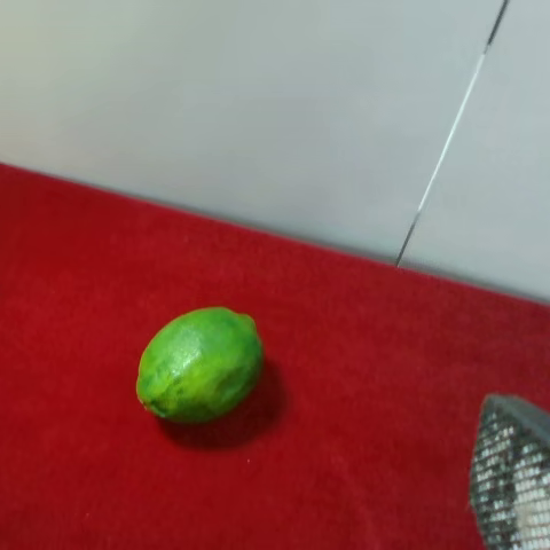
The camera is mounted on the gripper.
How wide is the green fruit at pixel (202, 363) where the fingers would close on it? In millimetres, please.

71

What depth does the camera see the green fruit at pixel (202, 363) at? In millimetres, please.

414

